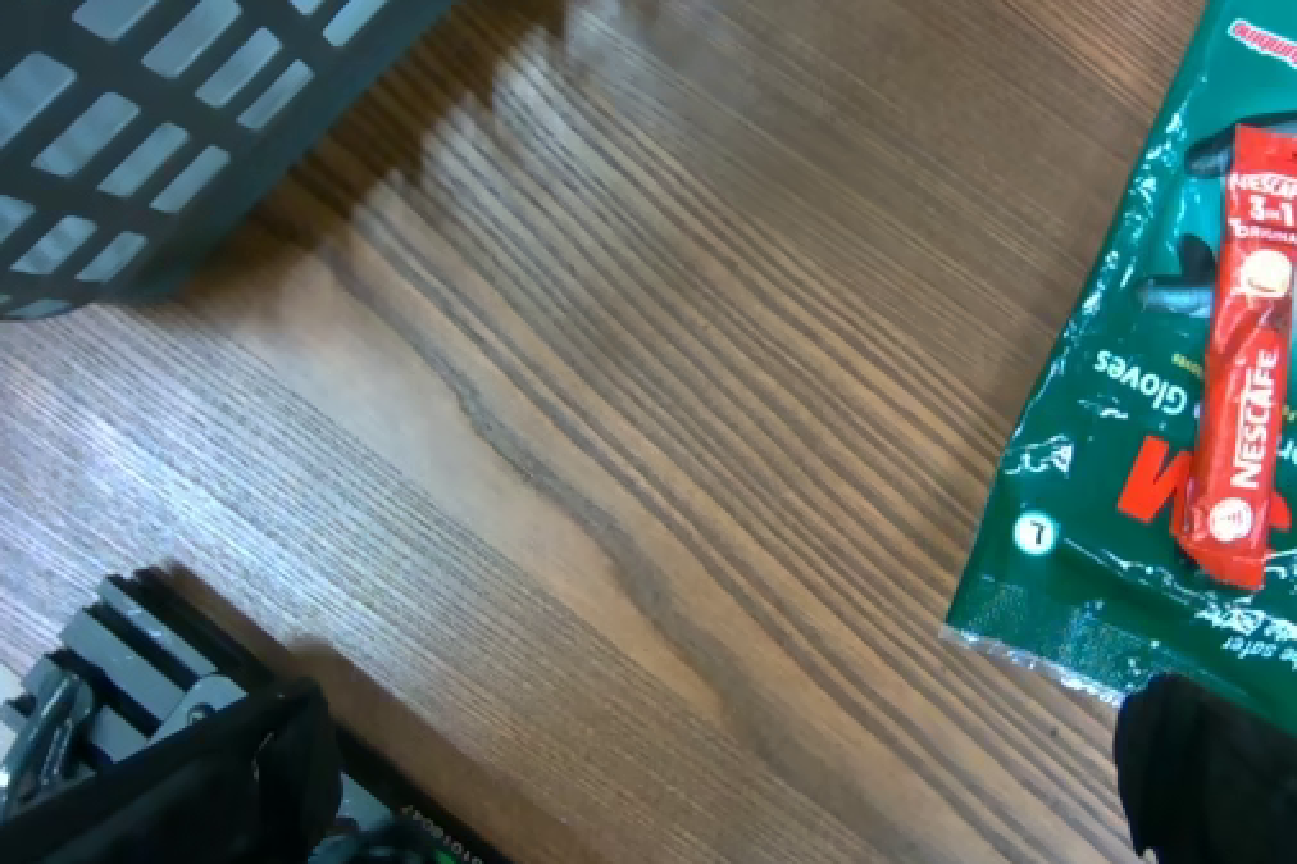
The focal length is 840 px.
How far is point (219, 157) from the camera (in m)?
0.251
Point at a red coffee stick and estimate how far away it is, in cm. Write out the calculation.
Position in the image: (1277, 160)
Edges: (1216, 577), (1273, 134)
Size in pixels = sqrt((1273 - 1216)^2 + (577 - 134)^2) = 447 px
True size: about 15.6 cm
Depth = focal length * true size / size in pixels = 840 * 15.6 / 447 = 29.3 cm
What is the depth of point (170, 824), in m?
0.069
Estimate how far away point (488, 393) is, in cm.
30.1
